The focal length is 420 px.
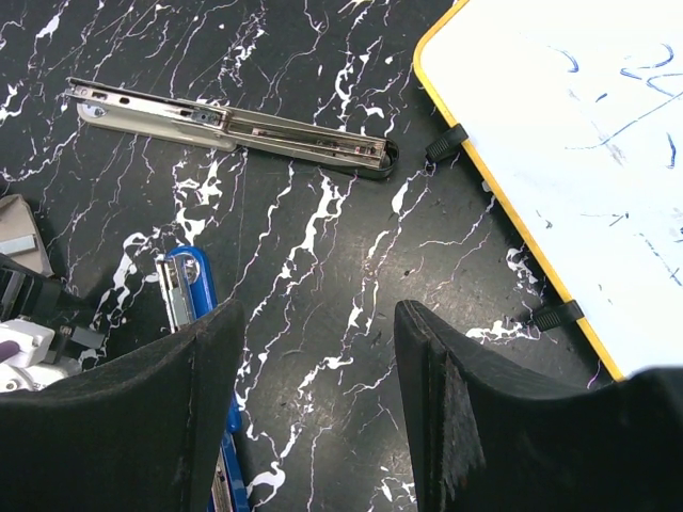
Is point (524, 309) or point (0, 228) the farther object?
point (0, 228)

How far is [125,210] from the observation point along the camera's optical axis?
0.36m

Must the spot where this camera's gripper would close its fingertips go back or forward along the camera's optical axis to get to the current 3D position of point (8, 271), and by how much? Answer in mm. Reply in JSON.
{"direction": "forward", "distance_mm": 78}

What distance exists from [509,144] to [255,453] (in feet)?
0.98

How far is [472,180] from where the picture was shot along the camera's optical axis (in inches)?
13.19

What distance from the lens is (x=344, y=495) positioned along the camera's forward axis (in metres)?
0.31

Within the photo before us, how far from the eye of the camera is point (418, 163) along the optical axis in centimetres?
34.1

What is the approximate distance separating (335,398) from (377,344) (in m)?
0.05

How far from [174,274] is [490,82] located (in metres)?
0.27

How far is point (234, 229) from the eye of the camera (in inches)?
13.75

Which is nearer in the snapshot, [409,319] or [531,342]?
[409,319]

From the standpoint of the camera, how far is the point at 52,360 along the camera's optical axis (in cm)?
20.7

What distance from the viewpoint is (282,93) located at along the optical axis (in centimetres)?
36.2

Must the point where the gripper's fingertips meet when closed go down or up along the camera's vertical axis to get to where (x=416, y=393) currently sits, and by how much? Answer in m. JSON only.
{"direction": "down", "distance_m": 0.018}

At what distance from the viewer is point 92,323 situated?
13.80 inches

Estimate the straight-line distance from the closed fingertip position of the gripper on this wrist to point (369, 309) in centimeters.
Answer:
18.4

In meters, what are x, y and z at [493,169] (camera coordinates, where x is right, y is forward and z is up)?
(0.110, 0.304, 0.066)

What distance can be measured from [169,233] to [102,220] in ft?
0.21

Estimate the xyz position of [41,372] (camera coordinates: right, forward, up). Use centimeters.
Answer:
(-14.3, 19.7, -5.4)

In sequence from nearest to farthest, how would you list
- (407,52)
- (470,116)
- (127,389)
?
(127,389), (470,116), (407,52)

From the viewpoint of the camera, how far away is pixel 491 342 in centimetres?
31.7

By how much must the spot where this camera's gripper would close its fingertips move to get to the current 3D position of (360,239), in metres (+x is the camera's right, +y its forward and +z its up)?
(0.022, 0.188, 0.033)

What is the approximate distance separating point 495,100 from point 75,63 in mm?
375

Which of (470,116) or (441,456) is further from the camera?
(470,116)

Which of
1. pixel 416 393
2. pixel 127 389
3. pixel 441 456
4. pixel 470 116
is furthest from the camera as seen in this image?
pixel 470 116

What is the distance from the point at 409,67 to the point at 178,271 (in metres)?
0.25

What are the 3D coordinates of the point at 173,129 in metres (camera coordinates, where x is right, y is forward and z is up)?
(-0.146, 0.360, 0.113)
